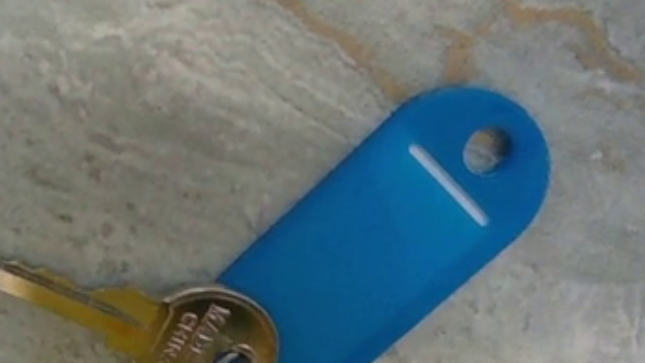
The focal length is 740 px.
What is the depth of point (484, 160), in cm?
8.8
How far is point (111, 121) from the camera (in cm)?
8.3
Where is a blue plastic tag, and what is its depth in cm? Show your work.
Pixel: (399, 226)
Opposite edges: (279, 329), (525, 113)
Size in pixels = √((525 − 279)² + (329 − 113)²) = 327 px
Real size ≈ 3.9 cm
Distance = focal length × real size ÷ size in pixels = 740 × 3.9 ÷ 327 = 8.8 cm
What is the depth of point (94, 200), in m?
0.086
